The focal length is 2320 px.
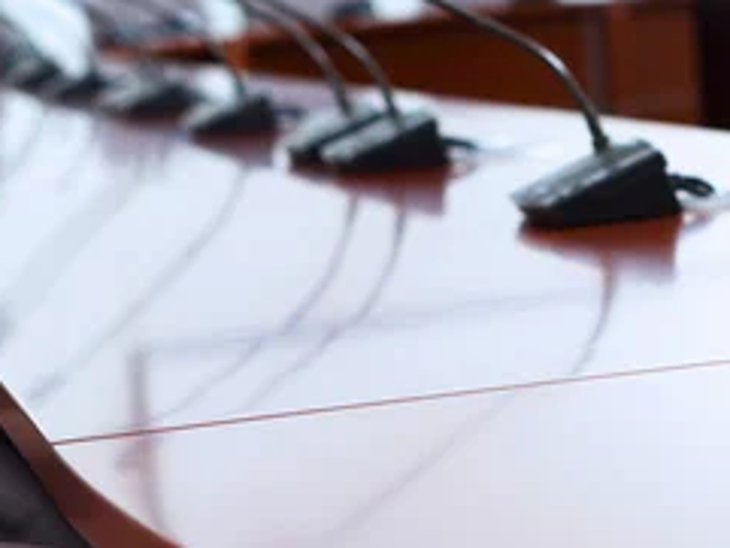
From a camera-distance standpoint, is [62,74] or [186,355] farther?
[62,74]

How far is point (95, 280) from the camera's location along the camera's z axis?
219 cm

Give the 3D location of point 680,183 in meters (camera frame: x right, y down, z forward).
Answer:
(0.32, -0.09, 2.32)

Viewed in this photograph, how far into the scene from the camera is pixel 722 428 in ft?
4.23

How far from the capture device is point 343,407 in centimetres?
146

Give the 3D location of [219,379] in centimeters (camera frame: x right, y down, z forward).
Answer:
(-10, 7, 159)

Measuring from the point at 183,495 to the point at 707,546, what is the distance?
13.3 inches

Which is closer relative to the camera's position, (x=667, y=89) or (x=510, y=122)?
(x=510, y=122)

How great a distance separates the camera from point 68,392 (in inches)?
63.5

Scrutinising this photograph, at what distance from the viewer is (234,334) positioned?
70.1 inches

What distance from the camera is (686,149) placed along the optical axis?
113 inches

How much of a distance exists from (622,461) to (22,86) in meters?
5.05

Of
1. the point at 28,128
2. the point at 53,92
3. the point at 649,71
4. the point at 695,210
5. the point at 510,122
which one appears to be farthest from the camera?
the point at 649,71

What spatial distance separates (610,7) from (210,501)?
7.06 m

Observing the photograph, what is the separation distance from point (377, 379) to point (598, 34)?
22.3 feet

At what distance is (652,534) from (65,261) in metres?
1.36

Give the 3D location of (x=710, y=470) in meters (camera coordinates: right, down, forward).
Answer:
(0.18, 0.10, 1.20)

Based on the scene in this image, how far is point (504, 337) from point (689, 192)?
71cm

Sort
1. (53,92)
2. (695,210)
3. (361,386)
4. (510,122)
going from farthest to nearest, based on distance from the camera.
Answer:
(53,92) → (510,122) → (695,210) → (361,386)

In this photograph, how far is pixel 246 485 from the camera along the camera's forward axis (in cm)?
128

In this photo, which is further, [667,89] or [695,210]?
[667,89]

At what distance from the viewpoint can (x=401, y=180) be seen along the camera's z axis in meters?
2.86

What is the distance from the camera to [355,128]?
10.5ft
